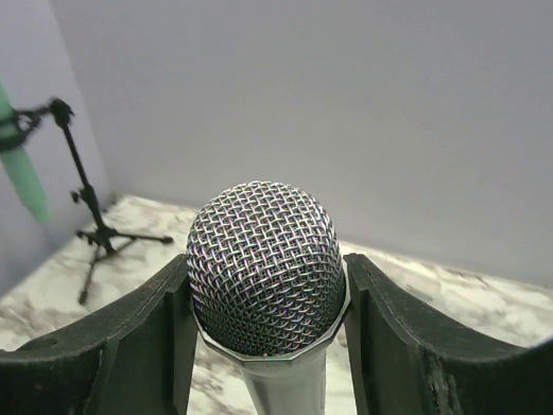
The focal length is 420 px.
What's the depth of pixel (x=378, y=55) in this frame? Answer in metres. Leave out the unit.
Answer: 0.597
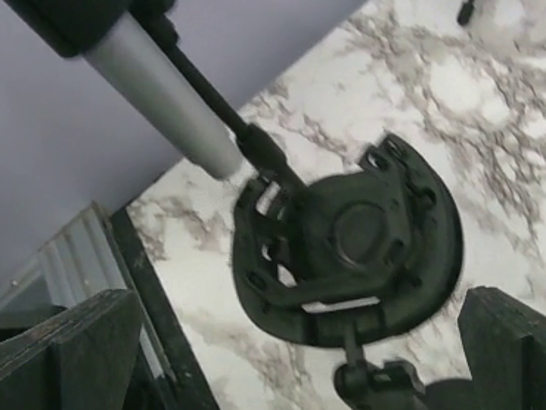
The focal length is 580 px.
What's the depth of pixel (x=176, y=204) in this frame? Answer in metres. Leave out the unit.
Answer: 0.660
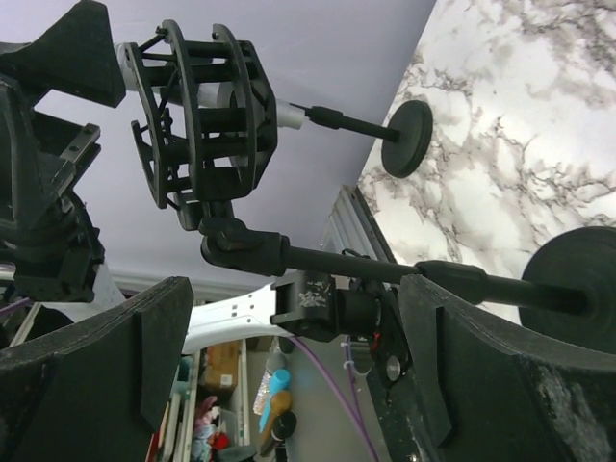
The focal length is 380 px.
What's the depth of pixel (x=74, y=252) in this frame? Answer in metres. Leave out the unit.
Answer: 0.357
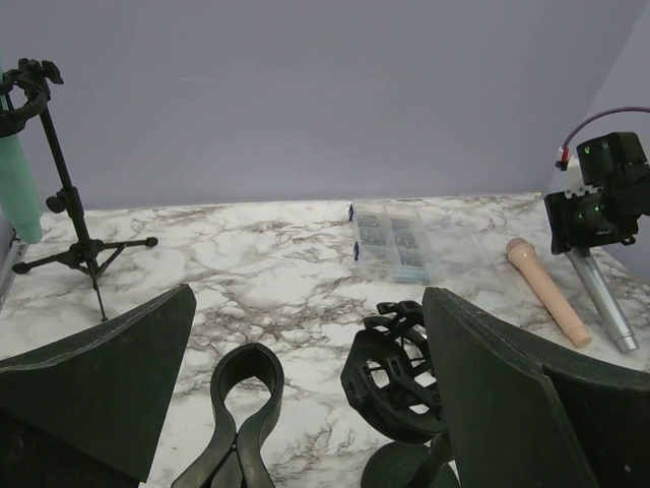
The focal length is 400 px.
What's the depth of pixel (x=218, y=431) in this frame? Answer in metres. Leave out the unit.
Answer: 0.216
